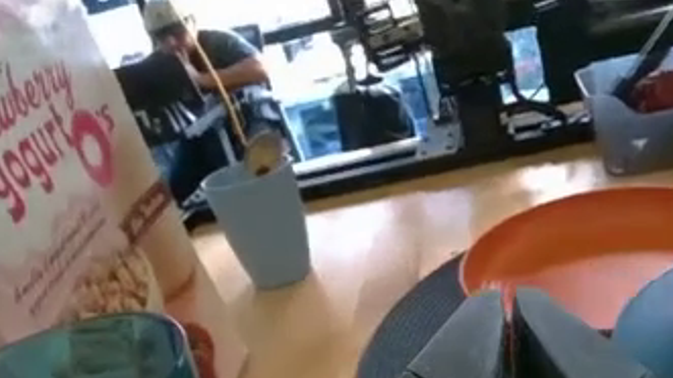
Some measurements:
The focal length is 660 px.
- Range to the surface at <474, 80>?
a) 18 cm b) 72 cm c) 36 cm
- b)
- Range to the surface at <452, 283>?
a) 50 cm b) 99 cm c) 25 cm
- a)
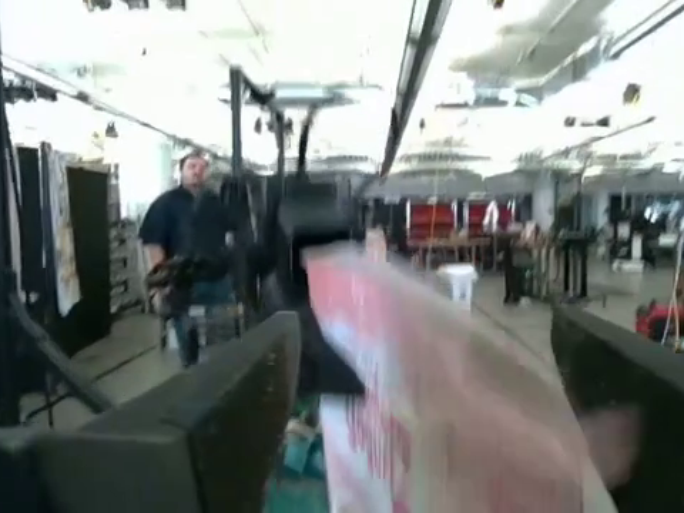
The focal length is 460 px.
- Range to the surface at <87, 251>?
a) 274 cm b) 949 cm c) 627 cm d) 414 cm
- d)
- Range to the surface at <640, 50>?
a) 852 cm b) 399 cm c) 1818 cm
- b)
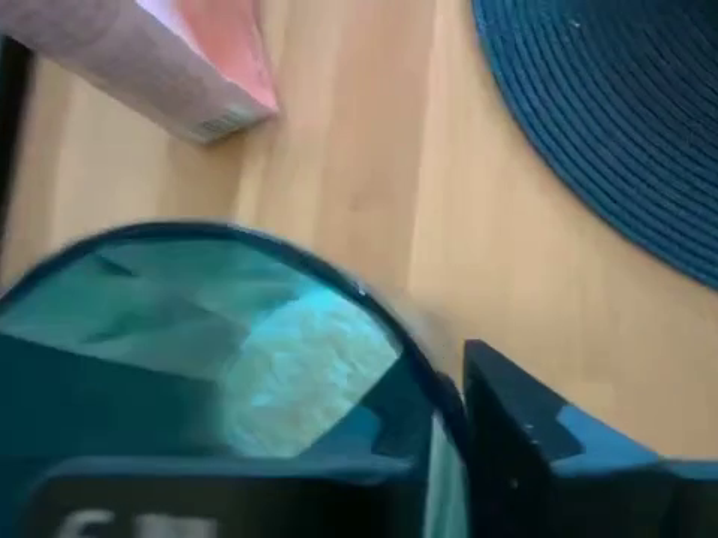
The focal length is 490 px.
- Range to the surface at <162, 112>?
a) 5 cm b) 11 cm c) 22 cm
- c)
- Range to the surface at <322, 232>?
a) 25 cm b) 51 cm c) 106 cm
- a)
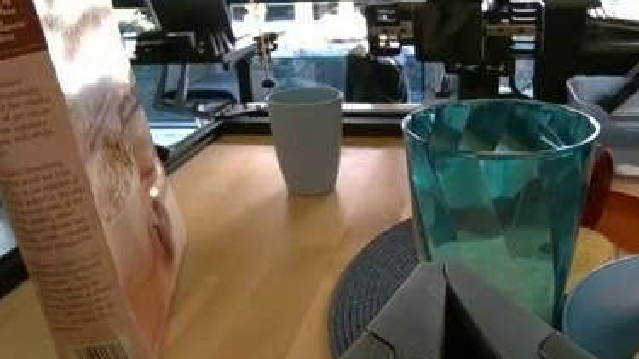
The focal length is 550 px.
- Range to the surface at <16, 77>?
a) 45 cm b) 17 cm c) 28 cm d) 72 cm
- c)
- Range to the surface at <207, 313>?
a) 41 cm b) 22 cm c) 7 cm d) 12 cm
- a)
